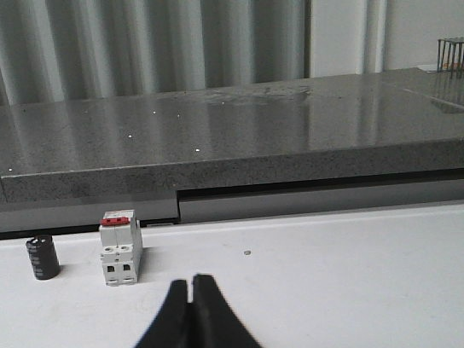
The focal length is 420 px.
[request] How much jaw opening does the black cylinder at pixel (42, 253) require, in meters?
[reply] 0.028 m
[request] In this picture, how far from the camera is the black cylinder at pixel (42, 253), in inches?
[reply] 19.2 in
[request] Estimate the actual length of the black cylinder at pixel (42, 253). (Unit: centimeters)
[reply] 5.2 cm
